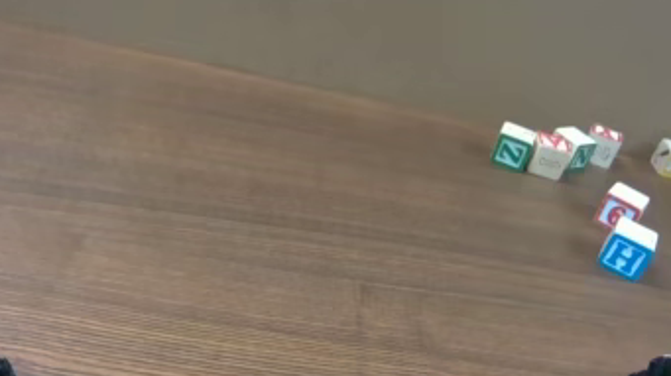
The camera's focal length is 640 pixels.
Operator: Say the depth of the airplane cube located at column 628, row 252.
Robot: 45.8 cm
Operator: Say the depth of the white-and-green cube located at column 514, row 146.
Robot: 56.7 cm
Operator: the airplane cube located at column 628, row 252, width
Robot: 3.2 cm
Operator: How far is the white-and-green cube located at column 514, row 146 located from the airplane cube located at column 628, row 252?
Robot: 14.5 cm
